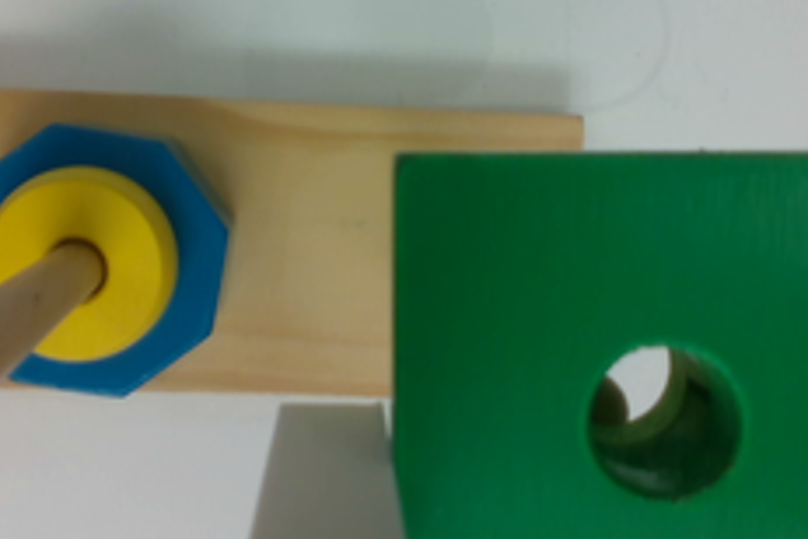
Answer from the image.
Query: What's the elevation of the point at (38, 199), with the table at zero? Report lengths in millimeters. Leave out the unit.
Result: 70
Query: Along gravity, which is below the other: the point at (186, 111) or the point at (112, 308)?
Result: point at (186, 111)
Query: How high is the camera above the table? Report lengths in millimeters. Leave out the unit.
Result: 333
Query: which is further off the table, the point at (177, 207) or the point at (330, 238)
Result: point at (177, 207)
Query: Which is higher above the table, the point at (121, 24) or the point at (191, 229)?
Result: point at (191, 229)
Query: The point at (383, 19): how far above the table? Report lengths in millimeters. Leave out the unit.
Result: 0
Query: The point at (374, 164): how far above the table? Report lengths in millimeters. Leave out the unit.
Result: 20
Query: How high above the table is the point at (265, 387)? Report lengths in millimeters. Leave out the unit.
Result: 18
